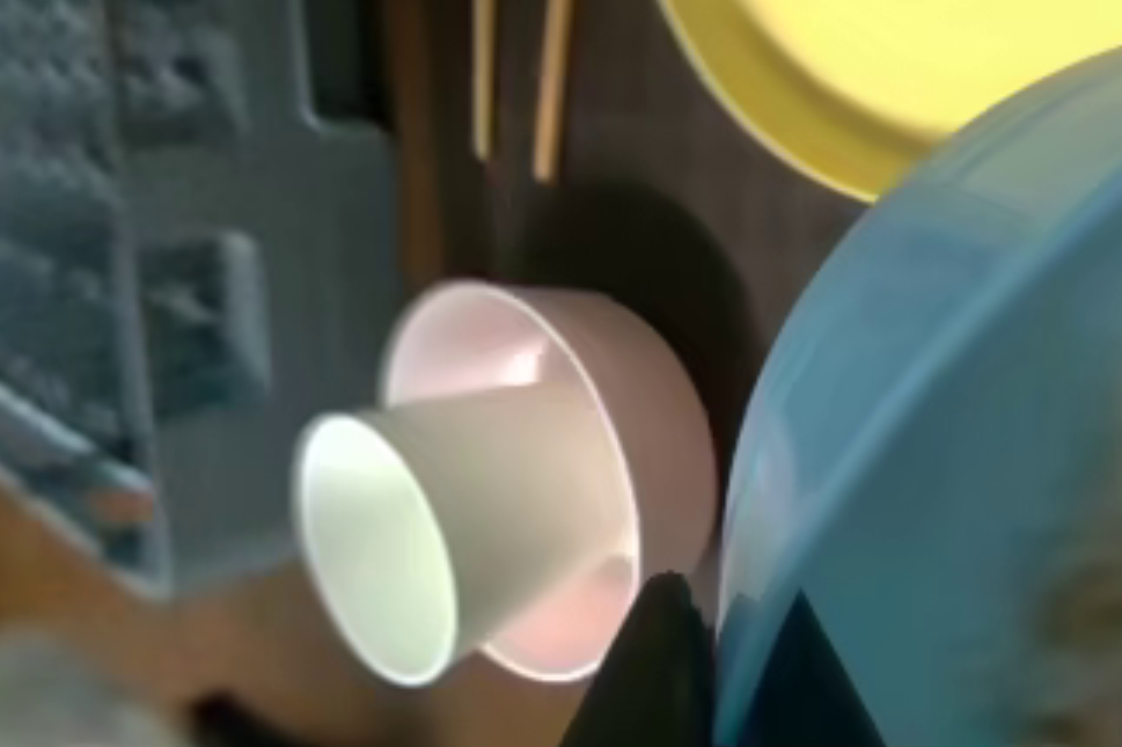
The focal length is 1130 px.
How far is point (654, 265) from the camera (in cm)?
33.7
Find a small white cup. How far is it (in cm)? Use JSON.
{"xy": [467, 502], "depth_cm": 29.0}
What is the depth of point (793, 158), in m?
0.27
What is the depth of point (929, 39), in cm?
26.0
